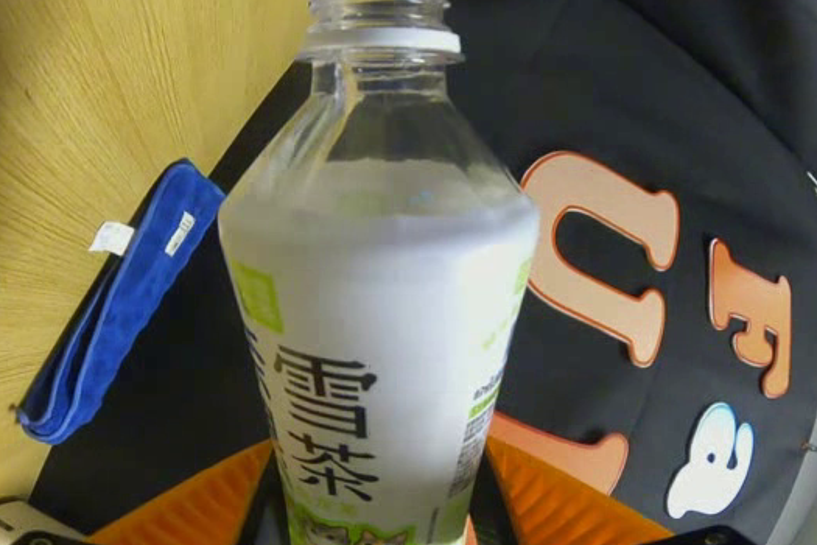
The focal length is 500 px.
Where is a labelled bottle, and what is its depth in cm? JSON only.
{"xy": [378, 212], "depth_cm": 6.9}
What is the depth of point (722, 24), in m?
0.659
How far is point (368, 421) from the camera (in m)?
0.079
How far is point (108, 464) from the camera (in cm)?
40.3
